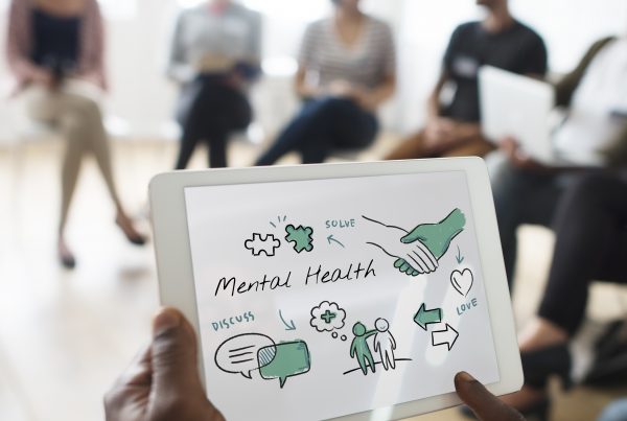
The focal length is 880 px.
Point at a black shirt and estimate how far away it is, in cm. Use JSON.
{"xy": [490, 53], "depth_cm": 327.3}
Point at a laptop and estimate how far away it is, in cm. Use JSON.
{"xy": [518, 112], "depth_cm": 276.3}
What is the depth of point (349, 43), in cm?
381.9
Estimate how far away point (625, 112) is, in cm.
290.9
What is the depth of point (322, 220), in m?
1.636
